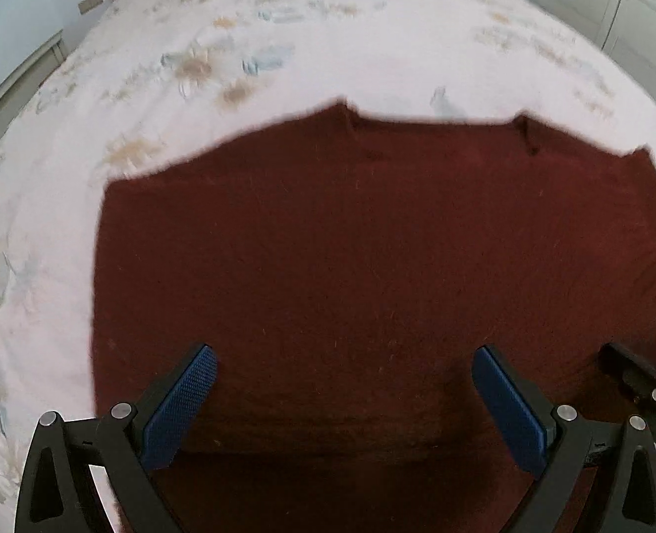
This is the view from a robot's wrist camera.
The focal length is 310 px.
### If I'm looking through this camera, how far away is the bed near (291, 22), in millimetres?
346 mm

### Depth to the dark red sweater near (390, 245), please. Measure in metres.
0.158 m

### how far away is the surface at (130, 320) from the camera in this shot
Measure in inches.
5.6 in

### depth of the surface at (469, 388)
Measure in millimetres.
124 mm

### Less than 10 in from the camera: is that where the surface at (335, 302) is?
yes

